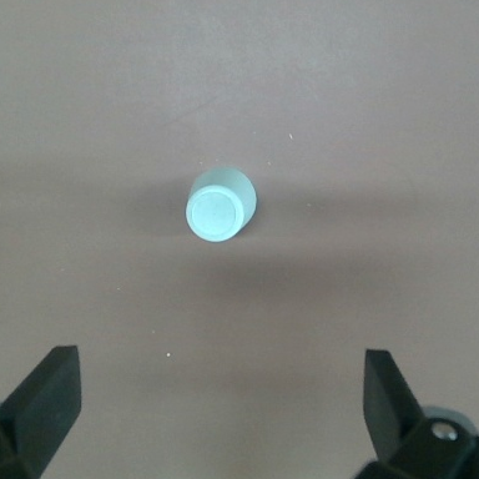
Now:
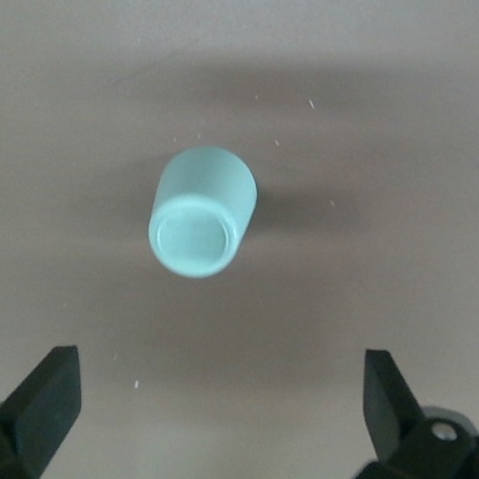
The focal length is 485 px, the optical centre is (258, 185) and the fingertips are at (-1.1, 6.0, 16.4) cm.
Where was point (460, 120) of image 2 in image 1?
[391, 145]
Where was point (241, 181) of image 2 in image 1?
[246, 186]
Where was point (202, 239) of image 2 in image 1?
[220, 215]
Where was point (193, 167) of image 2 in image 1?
[215, 176]
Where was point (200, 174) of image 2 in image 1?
[219, 178]
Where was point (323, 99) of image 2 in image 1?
[299, 133]
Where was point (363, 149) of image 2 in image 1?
[327, 166]
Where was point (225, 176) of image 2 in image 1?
[236, 181]
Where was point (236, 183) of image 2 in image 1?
[243, 186]
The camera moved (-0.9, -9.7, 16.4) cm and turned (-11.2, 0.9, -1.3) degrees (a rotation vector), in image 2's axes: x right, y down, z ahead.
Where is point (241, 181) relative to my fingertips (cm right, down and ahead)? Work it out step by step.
Same point in image 1: (246, 186)
Lens distortion: small
With the camera's turn undone = (246, 186) rotated by (11.2, -0.9, 1.3) degrees = (239, 90)
Shift in y = 90 - 181 = -91 px
Pixels from centre = 90 - 185 = -95 px
Depth = (focal length * move down - pixels from centre * move ahead) / shift = (485 * (-9.7) - (-95) * 16.4) / (-91) = (-4704.5 - (-1558)) / (-91) = -3146.5 / (-91) = 34.6 cm
Right of the camera = (x - centre x) * depth / focal length = (241 - 258) * 34.6 / 485 = -1.2 cm
Down from the camera = (y - centre y) * depth / focal length = (181 - 185) * 34.6 / 485 = -0.3 cm
From the fingertips = (right, down, depth) - fingertips = (-1.2, -0.3, 34.6) - (-1.1, 6.0, 16.4) = (-0.1, -6.3, 18.2) cm
Would closing now pinch that exact spot? no
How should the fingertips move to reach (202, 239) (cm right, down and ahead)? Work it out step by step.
Same point in image 1: (220, 215)
Lens distortion: small
With the camera's turn undone = (220, 215) rotated by (11.2, -0.9, 1.3) degrees = (212, 119)
Shift in y = 119 - 239 = -120 px
Pixels from centre = 119 - 185 = -66 px
Depth = (focal length * move down - pixels from centre * move ahead) / shift = (485 * (-9.7) - (-66) * 16.4) / (-120) = (-4704.5 - (-1082.4)) / (-120) = -3622.1 / (-120) = 30.2 cm
Right of the camera = (x - centre x) * depth / focal length = (202 - 258) * 30.2 / 485 = -3.5 cm
Down from the camera = (y - centre y) * depth / focal length = (239 - 185) * 30.2 / 485 = 3.4 cm
From the fingertips = (right, down, depth) - fingertips = (-3.5, 3.4, 30.2) - (-1.1, 6.0, 16.4) = (-2.4, -2.6, 13.8) cm
Would closing now pinch that exact spot? no
